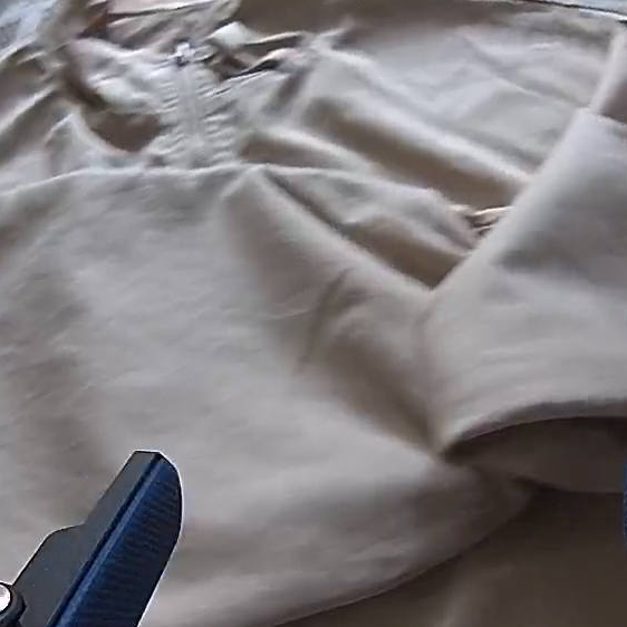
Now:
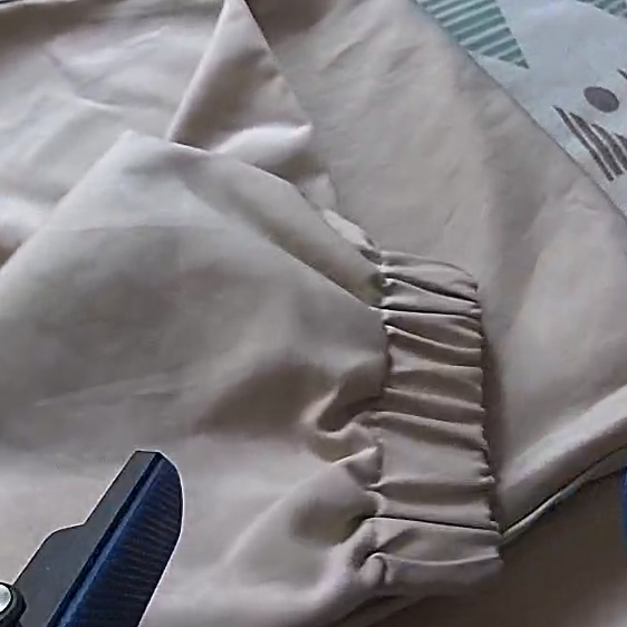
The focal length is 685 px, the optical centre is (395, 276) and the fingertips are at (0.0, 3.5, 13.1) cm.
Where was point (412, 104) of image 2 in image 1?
out of view
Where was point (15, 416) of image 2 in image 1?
[588, 261]
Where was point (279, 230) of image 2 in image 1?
out of view
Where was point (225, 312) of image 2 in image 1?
out of view
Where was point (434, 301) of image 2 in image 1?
out of view
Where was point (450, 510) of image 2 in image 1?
out of view
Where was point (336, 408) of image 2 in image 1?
out of view
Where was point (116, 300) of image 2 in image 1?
out of view
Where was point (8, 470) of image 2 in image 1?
[590, 293]
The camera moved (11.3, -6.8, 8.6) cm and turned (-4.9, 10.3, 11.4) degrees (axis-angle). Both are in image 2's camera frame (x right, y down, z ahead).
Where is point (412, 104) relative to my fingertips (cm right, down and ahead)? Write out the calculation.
Match in image 1: out of view, so can't triangulate
Depth by eye: about 28.6 cm
Right of the camera = (x - centre x) * depth / focal length = (412 - 395) * 28.6 / 685 = 0.7 cm
Down from the camera = (y - centre y) * depth / focal length = (104 - 276) * 28.6 / 685 = -7.2 cm
From the fingertips = (right, down, depth) - fingertips = (0.7, -7.2, 28.6) - (0.0, 3.5, 13.1) = (0.7, -10.7, 15.5) cm
If I closed now, would that point be between the fingertips? no
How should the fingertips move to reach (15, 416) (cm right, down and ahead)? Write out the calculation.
Match in image 1: (588, 261)
Lens distortion: too large to triangulate
Depth by eye: about 16.3 cm
Right of the camera: about -10.4 cm
Down from the camera: about 3.8 cm
From the fingertips = (right, down, depth) - fingertips = (-10.4, 3.8, 16.3) - (0.0, 3.5, 13.1) = (-10.4, 0.3, 3.2) cm
If I closed now, would that point be between the fingertips? no
